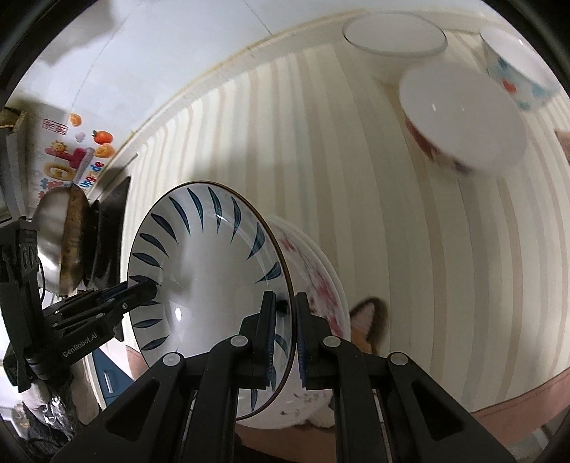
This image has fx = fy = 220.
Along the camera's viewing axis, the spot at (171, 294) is 0.186 m out.
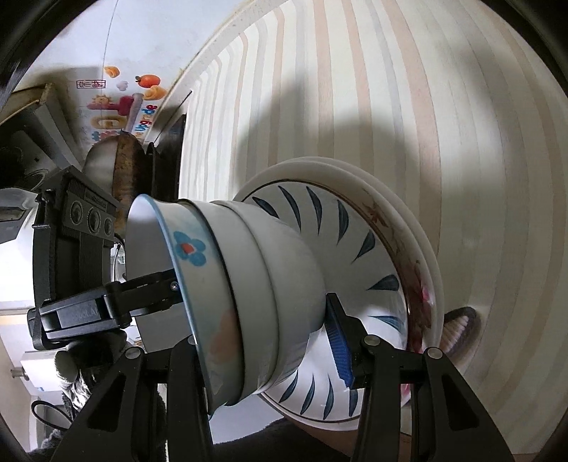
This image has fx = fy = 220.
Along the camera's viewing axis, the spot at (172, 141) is 0.462 m out.
